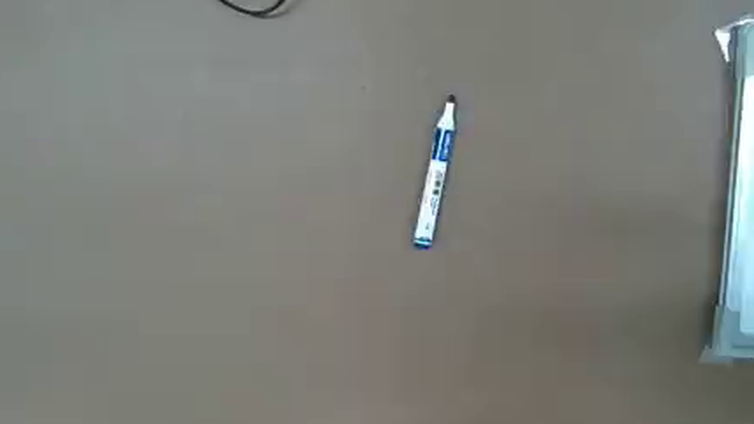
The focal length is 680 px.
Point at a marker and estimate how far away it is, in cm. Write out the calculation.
Pixel: (446, 127)
Edges: (421, 248), (453, 95)
Apparent size = sqrt((453 - 421)**2 + (248 - 95)**2) = 156 px
Physical size ~ 13.7 cm
Depth = focal length * physical size / apparent size = 680 * 13.7 / 156 = 59.7 cm
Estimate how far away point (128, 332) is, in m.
0.641
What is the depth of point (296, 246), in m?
0.624
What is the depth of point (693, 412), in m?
0.646
